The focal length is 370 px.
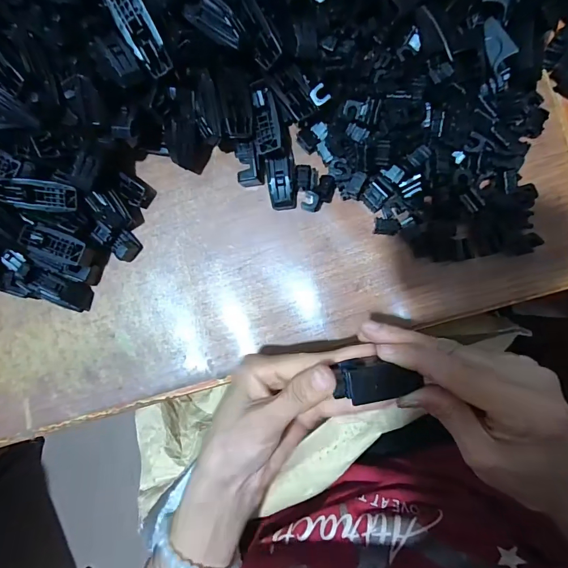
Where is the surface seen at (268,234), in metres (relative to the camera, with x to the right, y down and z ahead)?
(-0.013, -0.039, 0.291)

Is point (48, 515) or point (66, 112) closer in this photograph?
point (66, 112)

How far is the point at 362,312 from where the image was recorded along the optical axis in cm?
28.5

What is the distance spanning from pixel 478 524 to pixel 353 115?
313mm

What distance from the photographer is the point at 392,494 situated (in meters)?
0.301

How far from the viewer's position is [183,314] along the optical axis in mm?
295

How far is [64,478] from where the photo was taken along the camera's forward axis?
0.892 metres

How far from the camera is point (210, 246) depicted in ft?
0.964

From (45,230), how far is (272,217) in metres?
0.169

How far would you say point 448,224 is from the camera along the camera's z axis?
0.906 feet

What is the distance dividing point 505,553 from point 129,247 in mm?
363

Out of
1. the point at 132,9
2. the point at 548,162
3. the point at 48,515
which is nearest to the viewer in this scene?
the point at 132,9

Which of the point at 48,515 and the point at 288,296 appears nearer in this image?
the point at 288,296

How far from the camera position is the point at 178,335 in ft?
0.967

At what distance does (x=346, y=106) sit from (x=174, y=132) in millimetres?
119

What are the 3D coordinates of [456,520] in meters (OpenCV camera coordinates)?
(0.130, 0.180, 0.289)

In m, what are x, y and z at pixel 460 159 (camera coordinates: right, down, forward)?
(0.120, -0.085, 0.267)

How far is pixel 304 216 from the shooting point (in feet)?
0.952

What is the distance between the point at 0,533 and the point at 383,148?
3.189 feet

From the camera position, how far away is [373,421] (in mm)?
301

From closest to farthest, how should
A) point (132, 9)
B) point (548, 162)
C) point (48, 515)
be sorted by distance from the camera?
point (132, 9), point (548, 162), point (48, 515)

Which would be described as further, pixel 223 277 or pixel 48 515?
pixel 48 515

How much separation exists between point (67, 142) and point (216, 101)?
0.113 metres
